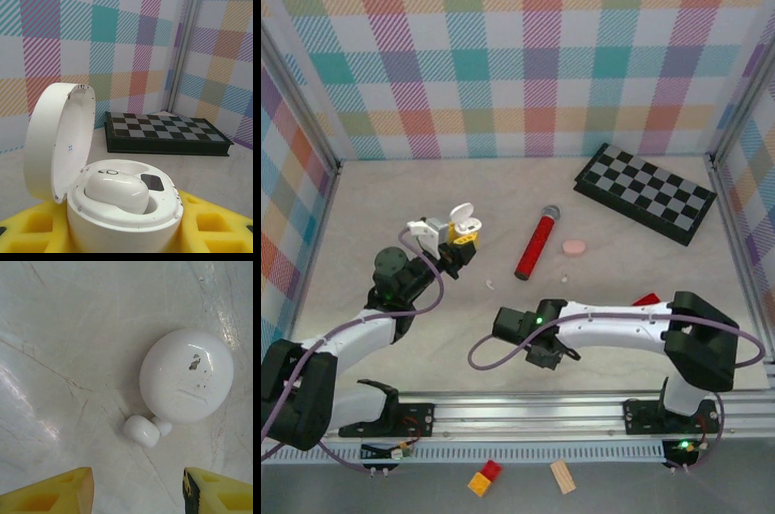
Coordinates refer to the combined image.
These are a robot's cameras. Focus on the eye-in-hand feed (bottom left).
How far above or below the gripper's pointing line does the closed white case at (186, 376) sit in the in-hand camera?
A) down: 3.4 cm
B) up: 3.4 cm
B) up: 3.4 cm
Should the end effector go left or right so it's aligned with the closed white case at (186, 376)?
A) left
B) right
B) right
In the direction the gripper is pointing, how far off is the closed white case at (186, 376)?
A) 4.6 cm
B) 2.9 cm
B) 2.9 cm
